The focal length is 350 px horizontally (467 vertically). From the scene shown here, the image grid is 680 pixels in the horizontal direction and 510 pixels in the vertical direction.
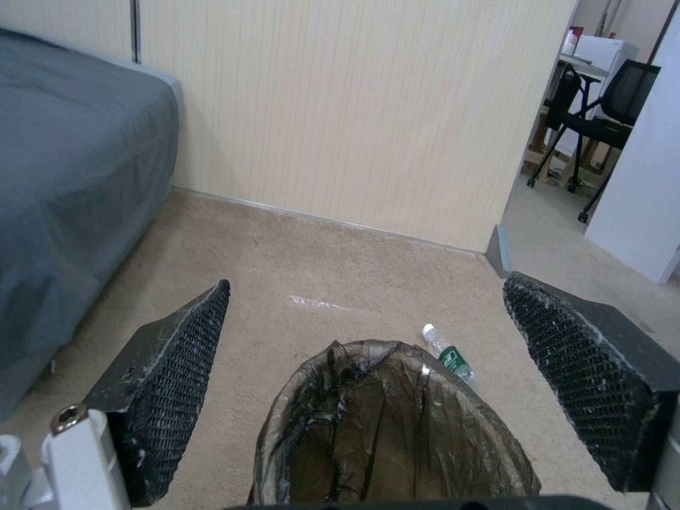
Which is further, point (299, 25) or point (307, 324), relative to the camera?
point (299, 25)

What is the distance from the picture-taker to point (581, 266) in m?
1.718

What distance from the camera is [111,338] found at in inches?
28.05

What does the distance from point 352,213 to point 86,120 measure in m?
0.907

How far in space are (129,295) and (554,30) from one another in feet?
4.653

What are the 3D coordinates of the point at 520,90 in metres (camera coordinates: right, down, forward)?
(0.650, -0.453, 1.228)

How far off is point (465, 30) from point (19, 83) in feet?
3.900

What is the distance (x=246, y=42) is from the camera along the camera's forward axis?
110.8 centimetres

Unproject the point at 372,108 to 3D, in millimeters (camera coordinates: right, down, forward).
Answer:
(120, -401, 1224)

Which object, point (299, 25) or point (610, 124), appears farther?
point (610, 124)

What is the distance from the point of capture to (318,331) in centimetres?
89.6

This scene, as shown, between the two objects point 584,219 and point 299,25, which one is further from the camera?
point 584,219

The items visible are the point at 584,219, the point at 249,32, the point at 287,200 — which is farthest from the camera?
the point at 584,219

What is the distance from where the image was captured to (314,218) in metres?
1.366

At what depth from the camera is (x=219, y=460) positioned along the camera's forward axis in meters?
0.591

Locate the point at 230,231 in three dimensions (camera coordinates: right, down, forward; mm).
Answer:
(-357, -67, 1143)

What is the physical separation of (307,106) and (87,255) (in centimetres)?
80.4

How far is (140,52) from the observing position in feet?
3.587

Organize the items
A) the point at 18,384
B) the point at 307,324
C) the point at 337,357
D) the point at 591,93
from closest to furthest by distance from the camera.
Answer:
1. the point at 337,357
2. the point at 18,384
3. the point at 307,324
4. the point at 591,93

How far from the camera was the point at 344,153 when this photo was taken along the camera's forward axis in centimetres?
128.3

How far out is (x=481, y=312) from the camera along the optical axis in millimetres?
1156

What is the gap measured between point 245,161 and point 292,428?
3.397ft

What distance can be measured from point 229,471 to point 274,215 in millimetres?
826
